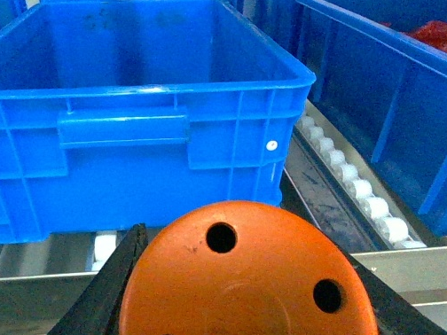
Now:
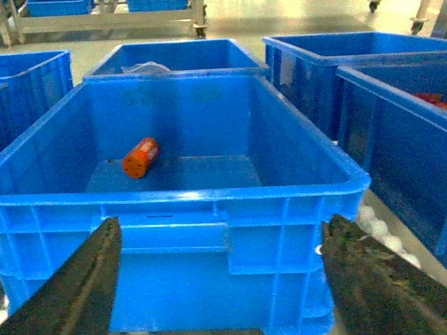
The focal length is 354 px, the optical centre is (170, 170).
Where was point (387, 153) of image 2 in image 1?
[337, 76]
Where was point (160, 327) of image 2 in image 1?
[126, 224]
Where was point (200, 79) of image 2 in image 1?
[163, 2]
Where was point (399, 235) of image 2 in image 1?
[343, 149]
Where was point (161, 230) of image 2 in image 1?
[125, 123]
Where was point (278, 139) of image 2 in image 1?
[237, 59]
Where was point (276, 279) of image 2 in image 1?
[231, 173]
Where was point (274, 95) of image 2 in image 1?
[234, 15]
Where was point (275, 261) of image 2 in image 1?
[230, 156]
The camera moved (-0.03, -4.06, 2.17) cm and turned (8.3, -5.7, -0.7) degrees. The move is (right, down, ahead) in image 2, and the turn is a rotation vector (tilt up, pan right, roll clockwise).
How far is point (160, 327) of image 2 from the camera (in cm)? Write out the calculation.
Match in image 1: (126, 224)
Lens distortion: small
Corrected for the turn = (126, 224) rotated by (-8.3, 5.7, 0.7) degrees = (160, 277)
Disparity in y = 277 - 327 = -50 px
Pixels from centre = 277 - 170 = 107 px
Depth = (focal length * move down - pixels from centre * move ahead) / disparity = (354 * (-4.06) - 107 * 2.17) / (-50) = (-1437.24 - 232.19) / (-50) = -1669.43 / (-50) = 33.4 cm
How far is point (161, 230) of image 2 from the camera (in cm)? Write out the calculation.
Match in image 1: (125, 123)
Lens distortion: small
Corrected for the turn = (125, 123) rotated by (-8.3, 5.7, 0.7) degrees = (161, 174)
Disparity in y = 174 - 230 = -56 px
Pixels from centre = 174 - 170 = 4 px
Depth = (focal length * move down - pixels from centre * move ahead) / disparity = (354 * (-4.06) - 4 * 2.17) / (-56) = (-1437.24 - 8.68) / (-56) = -1445.92 / (-56) = 25.8 cm
